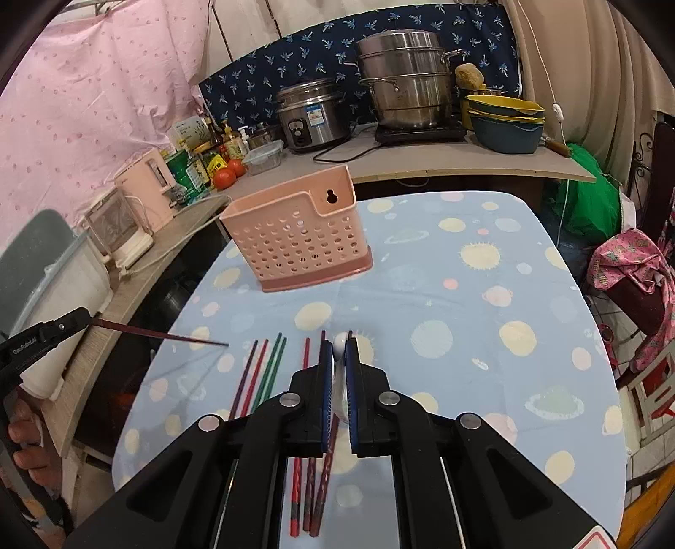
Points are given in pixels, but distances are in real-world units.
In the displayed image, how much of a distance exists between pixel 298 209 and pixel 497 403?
1.030 feet

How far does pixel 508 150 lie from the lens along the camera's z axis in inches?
20.67

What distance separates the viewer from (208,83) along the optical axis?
2.913 feet

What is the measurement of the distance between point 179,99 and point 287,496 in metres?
1.413

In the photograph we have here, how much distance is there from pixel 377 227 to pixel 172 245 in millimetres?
485

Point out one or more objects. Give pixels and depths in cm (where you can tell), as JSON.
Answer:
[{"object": "white ceramic spoon", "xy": [338, 367]}, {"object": "thin dark-red chopstick", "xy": [160, 335]}, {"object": "pink perforated plastic utensil holder", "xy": [295, 236], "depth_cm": 34.4}, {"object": "loose coloured chopsticks", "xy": [266, 375], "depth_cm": 30.2}, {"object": "light-blue planet-print tablecloth", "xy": [464, 317], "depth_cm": 28.2}]

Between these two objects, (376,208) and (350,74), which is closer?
(376,208)

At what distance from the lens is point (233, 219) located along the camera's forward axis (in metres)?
0.327

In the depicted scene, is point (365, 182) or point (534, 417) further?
point (365, 182)

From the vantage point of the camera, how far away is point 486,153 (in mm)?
557

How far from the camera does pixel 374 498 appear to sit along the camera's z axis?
0.568 feet

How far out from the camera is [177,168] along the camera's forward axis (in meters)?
0.719

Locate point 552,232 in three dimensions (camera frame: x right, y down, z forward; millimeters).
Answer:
(739, -176, 668)

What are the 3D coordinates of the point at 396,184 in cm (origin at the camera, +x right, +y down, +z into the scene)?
(13.8, -23.8, 58.8)

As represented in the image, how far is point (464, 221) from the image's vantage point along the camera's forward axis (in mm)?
414

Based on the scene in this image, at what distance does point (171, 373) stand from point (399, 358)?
34.9 centimetres

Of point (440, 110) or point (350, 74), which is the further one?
point (350, 74)

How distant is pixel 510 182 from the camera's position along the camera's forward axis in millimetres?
537
